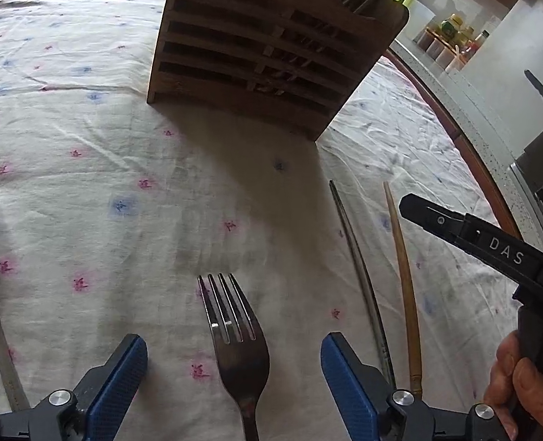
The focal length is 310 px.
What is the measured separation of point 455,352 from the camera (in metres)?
0.198

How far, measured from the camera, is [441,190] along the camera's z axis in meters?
0.332

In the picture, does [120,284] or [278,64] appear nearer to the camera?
[120,284]

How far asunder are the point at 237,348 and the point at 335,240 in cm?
10.1

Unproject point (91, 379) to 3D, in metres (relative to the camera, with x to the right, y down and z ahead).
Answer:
(-0.052, 0.046, 0.069)

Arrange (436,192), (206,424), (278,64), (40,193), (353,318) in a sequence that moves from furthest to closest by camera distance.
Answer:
(436,192) → (278,64) → (353,318) → (40,193) → (206,424)

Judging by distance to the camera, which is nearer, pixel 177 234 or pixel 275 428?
pixel 275 428

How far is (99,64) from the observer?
19.9 centimetres

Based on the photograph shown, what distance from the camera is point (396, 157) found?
31.2cm

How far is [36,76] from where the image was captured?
165mm

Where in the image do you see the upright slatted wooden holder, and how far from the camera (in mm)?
(262, 38), 172 mm

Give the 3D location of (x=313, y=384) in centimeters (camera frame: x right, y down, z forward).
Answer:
(2.3, 8.0, 13.6)

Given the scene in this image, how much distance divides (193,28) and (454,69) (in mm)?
1019

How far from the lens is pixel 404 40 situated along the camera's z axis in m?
0.769

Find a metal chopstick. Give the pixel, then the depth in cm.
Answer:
[356,261], 19.5 cm

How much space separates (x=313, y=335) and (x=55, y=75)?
0.257 m

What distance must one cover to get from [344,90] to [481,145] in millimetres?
421

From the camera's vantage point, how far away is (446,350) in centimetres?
19.4

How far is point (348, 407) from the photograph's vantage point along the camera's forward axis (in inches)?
3.22
